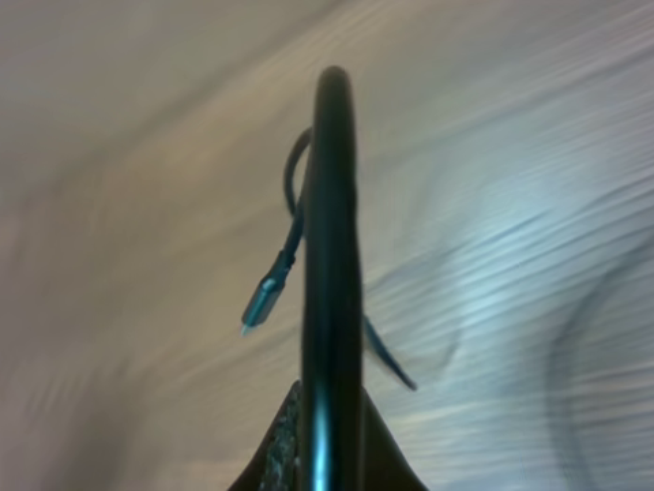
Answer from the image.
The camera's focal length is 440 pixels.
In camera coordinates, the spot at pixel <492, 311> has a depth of 33.3 cm.
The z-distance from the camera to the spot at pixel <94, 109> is 48.6 cm.
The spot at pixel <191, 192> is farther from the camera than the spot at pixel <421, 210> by 11.2 cm.
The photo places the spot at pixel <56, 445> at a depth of 53.8 cm.
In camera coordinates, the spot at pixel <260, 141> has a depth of 44.2 cm.
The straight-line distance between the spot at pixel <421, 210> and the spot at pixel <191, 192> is 25.1 cm.
